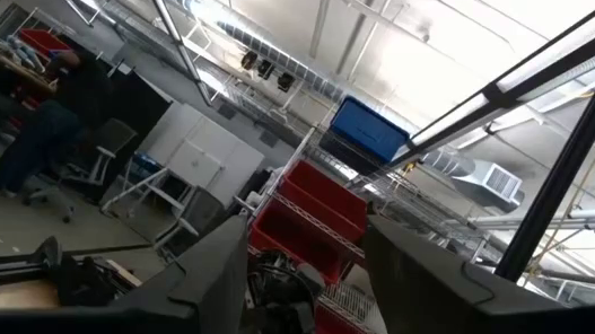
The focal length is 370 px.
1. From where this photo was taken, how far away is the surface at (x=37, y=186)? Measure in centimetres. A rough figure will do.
310 cm
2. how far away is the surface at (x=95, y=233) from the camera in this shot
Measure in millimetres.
3437 mm
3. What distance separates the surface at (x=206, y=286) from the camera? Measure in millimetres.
64 mm
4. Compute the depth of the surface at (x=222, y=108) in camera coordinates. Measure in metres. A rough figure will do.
4.88 m
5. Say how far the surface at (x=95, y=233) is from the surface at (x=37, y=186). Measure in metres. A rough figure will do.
0.67 m
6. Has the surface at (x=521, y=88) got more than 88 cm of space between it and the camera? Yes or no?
Yes
